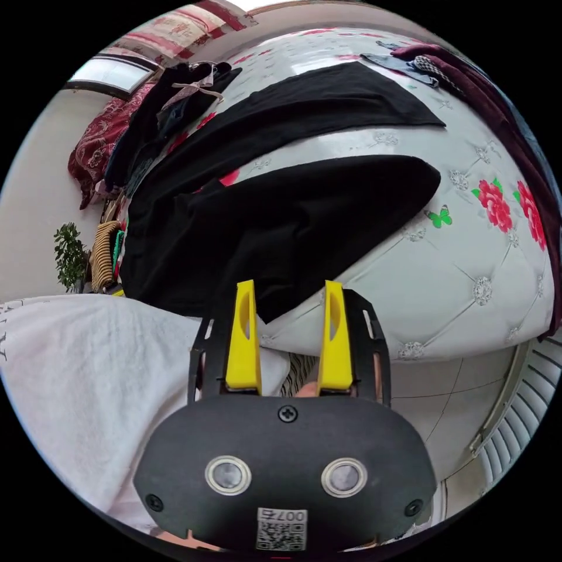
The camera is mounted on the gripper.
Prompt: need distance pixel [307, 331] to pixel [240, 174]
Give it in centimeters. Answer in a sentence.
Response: Going straight from pixel [307, 331] to pixel [240, 174] covers 29.5cm.

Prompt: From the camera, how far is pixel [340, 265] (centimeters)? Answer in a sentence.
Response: Measured from the camera, pixel [340, 265] is 19.0cm away.

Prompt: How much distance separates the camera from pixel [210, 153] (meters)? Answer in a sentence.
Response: Pixel [210, 153] lies at roughly 0.291m from the camera.

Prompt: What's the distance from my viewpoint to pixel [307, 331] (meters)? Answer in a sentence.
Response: Relative to the camera, pixel [307, 331] sits at a depth of 0.209m.

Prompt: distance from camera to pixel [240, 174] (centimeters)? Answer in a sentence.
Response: The camera sees pixel [240, 174] at a depth of 26.1cm.

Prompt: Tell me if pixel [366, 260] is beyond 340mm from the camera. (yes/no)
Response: No

